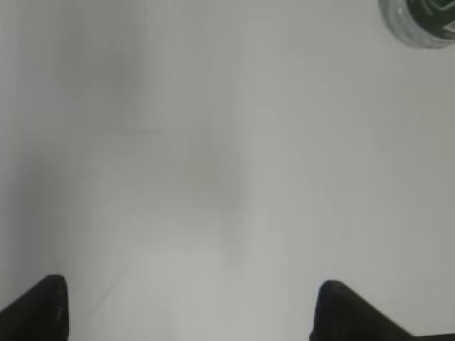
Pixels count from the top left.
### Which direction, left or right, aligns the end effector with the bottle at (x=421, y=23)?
Right, judging by the image.

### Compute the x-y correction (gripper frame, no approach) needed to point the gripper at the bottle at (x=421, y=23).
Shift 5 inches to the right and 3 inches up.

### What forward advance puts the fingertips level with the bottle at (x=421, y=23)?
The bottle at (x=421, y=23): 7 inches.

